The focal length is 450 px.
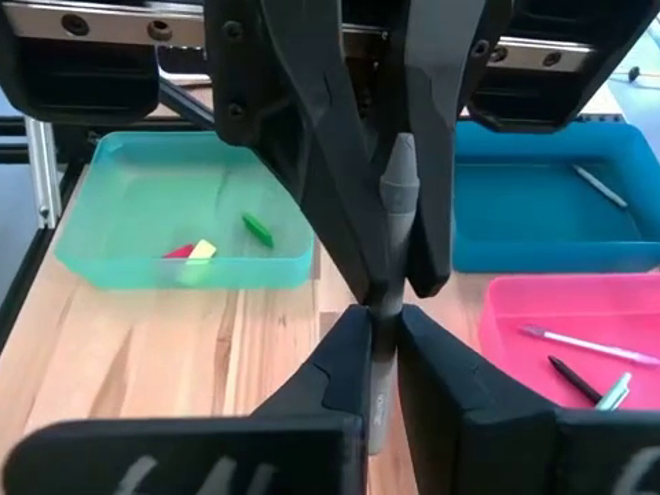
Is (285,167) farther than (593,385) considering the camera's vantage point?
No

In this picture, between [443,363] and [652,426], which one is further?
[443,363]

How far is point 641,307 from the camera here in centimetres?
45.7

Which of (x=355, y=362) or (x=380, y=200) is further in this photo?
(x=380, y=200)

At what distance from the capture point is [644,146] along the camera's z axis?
20.77 inches

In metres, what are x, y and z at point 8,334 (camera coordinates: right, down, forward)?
(-0.325, 0.089, 0.458)

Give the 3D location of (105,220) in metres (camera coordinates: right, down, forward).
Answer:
(-0.265, -0.032, 0.533)

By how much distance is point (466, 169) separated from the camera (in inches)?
23.11

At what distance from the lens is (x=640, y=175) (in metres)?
0.53

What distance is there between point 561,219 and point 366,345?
53.9 centimetres

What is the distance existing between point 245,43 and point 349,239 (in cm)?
5.8

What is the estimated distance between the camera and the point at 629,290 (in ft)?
1.43

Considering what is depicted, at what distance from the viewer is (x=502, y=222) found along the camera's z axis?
53.7 centimetres

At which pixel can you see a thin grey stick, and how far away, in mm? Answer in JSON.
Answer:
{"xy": [398, 186], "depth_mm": 99}

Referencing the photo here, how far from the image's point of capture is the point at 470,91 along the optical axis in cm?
12.4

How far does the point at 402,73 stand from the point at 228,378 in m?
0.38

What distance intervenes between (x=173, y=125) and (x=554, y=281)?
19.87 inches

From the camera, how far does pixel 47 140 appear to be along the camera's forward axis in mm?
528
